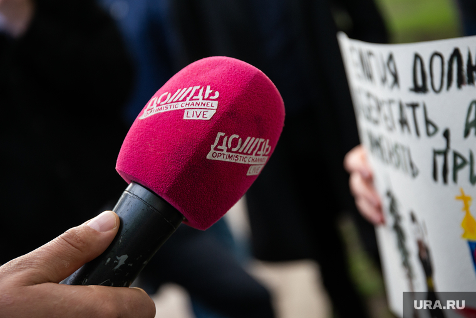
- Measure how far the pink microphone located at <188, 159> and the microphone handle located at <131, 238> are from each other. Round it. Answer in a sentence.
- Between the pink microphone located at <188, 159> and the microphone handle located at <131, 238>, the distance is 5cm.
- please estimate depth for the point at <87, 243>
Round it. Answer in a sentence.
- In camera coordinates, the point at <87, 243> has a depth of 29cm.
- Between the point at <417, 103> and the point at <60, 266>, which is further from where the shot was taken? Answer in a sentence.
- Of the point at <60, 266> and the point at <417, 103>, the more remote from the camera is the point at <417, 103>.
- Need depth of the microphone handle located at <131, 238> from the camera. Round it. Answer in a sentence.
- In camera coordinates, the microphone handle located at <131, 238> has a depth of 30cm.
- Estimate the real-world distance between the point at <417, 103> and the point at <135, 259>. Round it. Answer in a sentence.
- Taking depth into account, the point at <417, 103> and the point at <135, 259> are 18cm apart.
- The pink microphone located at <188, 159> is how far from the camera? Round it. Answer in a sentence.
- The photo places the pink microphone located at <188, 159> at a depth of 31cm.
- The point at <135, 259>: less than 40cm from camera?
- yes
